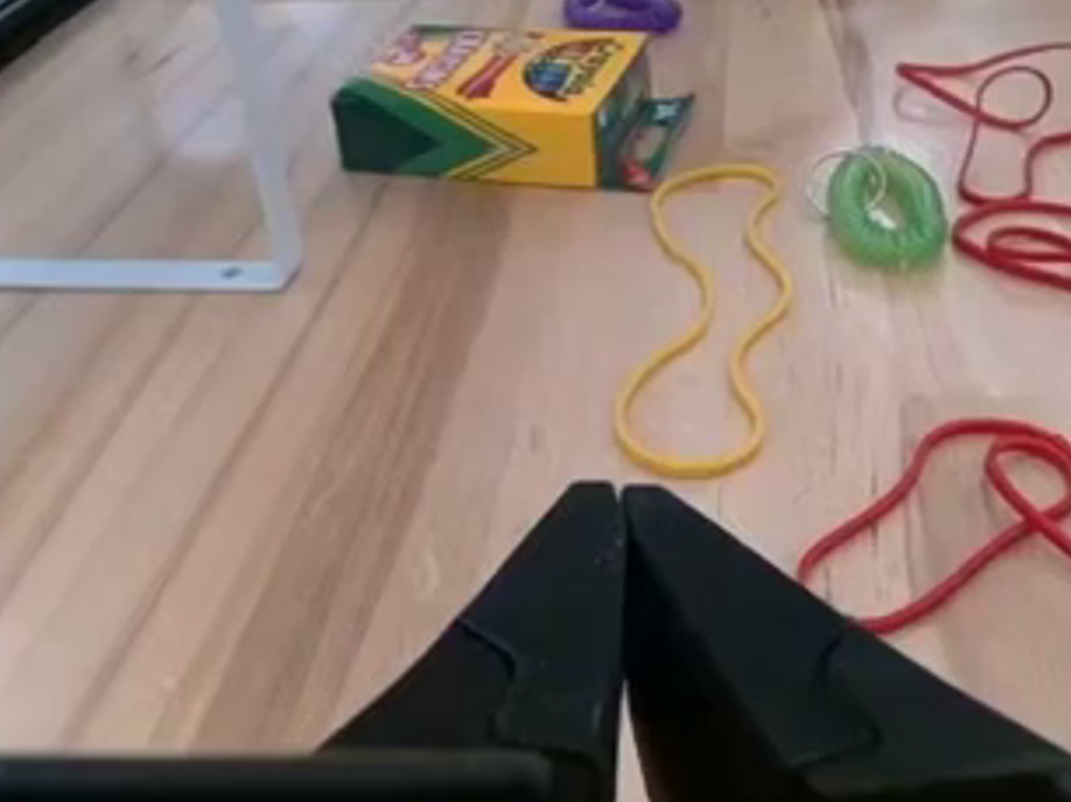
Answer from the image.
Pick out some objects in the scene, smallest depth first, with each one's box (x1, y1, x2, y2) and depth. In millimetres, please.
- green coil bracelet: [826, 147, 948, 270]; 345 mm
- crayon box: [332, 25, 690, 189]; 366 mm

